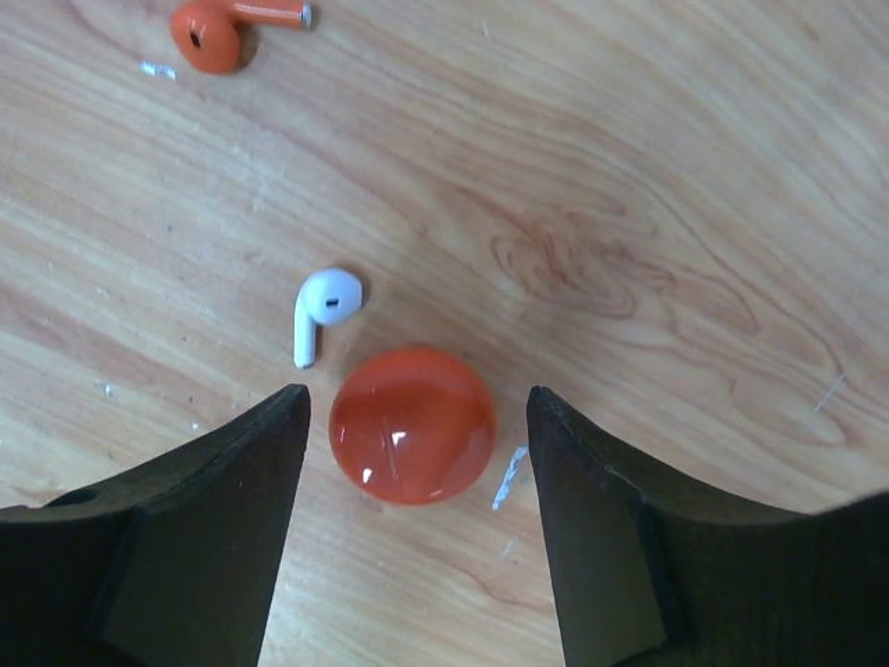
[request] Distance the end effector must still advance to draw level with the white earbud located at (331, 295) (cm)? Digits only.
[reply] 2.1
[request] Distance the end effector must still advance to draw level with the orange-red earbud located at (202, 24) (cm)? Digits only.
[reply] 5.4
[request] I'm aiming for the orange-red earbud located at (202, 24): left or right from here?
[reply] left
